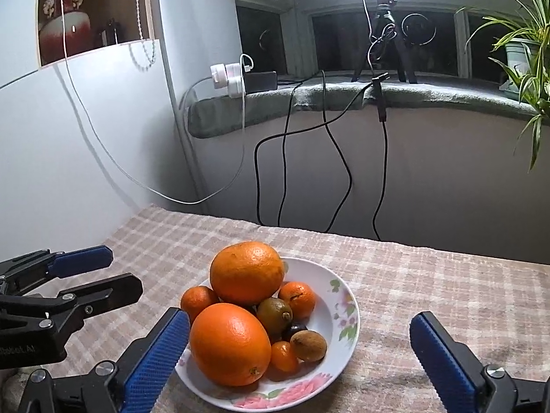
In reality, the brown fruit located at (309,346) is three centimetres wide.
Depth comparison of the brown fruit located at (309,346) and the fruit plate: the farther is the fruit plate.
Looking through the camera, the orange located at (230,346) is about eighteen centimetres away.
